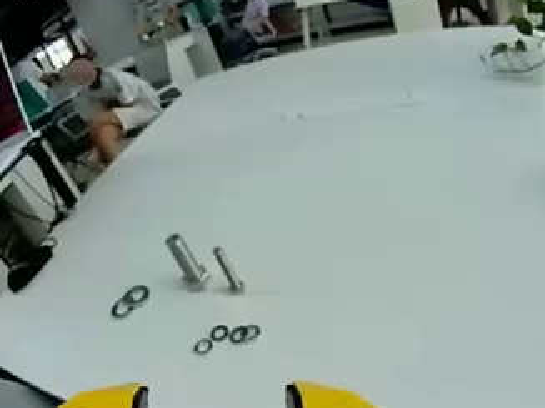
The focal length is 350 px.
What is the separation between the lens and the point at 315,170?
514mm

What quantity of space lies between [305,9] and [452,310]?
10.573 feet

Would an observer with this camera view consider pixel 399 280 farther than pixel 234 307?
No

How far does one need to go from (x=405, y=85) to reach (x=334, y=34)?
184.48 inches

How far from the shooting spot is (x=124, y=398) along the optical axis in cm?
8.3

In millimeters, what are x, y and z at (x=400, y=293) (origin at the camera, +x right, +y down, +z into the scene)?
(121, 79, 304)

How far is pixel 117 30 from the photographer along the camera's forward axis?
15.560 ft

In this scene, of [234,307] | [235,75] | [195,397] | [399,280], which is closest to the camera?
[195,397]

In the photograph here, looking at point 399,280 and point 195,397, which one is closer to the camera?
point 195,397

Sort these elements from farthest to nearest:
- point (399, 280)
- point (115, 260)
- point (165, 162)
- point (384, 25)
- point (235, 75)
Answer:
1. point (384, 25)
2. point (235, 75)
3. point (165, 162)
4. point (115, 260)
5. point (399, 280)

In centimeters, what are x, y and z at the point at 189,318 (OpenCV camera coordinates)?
(-8.6, 12.2, 35.3)

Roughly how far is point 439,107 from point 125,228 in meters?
0.584

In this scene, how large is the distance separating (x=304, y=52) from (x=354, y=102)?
57.3 cm

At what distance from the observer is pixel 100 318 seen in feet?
1.271

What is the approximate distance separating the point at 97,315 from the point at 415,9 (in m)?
3.112

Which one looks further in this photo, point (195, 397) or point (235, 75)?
point (235, 75)

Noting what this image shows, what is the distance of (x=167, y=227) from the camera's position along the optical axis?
514mm

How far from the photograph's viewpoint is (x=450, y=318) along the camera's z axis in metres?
0.266

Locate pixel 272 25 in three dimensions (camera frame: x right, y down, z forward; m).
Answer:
(0.114, -2.599, 4.709)

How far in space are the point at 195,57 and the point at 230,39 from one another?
612 millimetres

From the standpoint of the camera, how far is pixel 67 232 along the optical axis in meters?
0.623

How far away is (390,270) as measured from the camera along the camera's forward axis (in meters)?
0.329

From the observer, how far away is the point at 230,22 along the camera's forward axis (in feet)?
14.289
